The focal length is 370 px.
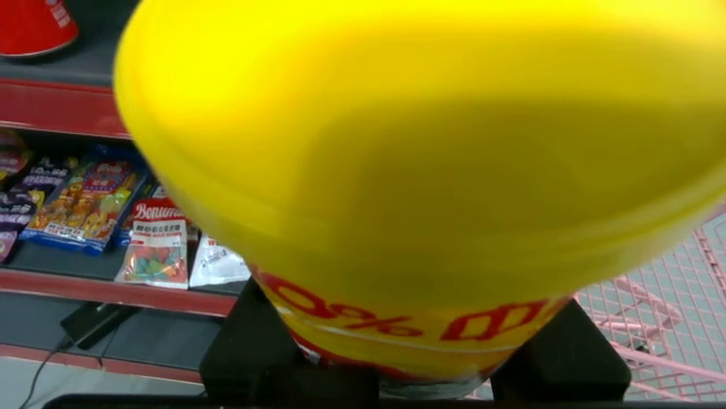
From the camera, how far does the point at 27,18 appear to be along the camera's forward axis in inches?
10.90

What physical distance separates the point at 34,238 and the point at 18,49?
525 millimetres

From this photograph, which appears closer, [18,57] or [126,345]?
[18,57]

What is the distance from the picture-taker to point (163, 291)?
2.090 feet

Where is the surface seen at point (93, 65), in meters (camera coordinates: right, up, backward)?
(-0.224, 0.119, -0.313)

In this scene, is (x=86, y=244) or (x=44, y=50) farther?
(x=86, y=244)

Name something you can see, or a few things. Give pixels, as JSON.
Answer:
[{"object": "yellow lid", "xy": [420, 170]}, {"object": "pink cart", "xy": [669, 330]}]

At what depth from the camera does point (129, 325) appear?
99.0 centimetres

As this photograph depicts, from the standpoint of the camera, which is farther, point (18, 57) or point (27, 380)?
point (27, 380)

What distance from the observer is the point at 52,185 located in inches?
29.26

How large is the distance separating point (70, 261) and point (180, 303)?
0.698 ft

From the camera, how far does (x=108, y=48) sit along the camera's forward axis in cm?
32.9

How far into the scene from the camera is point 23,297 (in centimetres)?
101.0

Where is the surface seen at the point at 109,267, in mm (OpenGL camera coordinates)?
(-440, -108, -656)

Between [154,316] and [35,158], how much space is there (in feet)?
1.549

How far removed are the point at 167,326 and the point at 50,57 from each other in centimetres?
84.3

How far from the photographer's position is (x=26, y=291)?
0.684 metres

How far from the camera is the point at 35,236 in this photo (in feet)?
2.194
